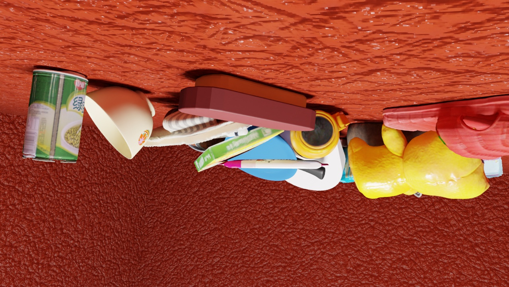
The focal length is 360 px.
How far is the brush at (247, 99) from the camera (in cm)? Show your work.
Edge pixels: (180, 91), (315, 114)
Real span across the line of sight ≈ 16.6 cm
Apparent span = √((315 - 180)² + (114 - 91)²) = 137 px
Distance = focal length × real span / apparent span = 360 × 16.6 / 137 = 43.6 cm
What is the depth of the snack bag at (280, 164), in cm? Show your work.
Edge pixels: (220, 164), (328, 164)
Real span across the line of sight ≈ 19.8 cm
Apparent span = 328 - 220 = 108 px
Distance = focal length × real span / apparent span = 360 × 19.8 / 108 = 66.0 cm
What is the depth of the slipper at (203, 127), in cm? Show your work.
Edge pixels: (152, 132), (250, 126)
Real span across the line of sight ≈ 16.0 cm
Apparent span = √((250 - 152)² + (132 - 126)²) = 98 px
Distance = focal length × real span / apparent span = 360 × 16.0 / 98 = 58.8 cm
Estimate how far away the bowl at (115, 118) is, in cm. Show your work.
Edge pixels: (87, 93), (136, 154)
Real span across the line of sight ≈ 12.3 cm
Apparent span = √((136 - 87)² + (154 - 93)²) = 78 px
Distance = focal length × real span / apparent span = 360 × 12.3 / 78 = 56.8 cm
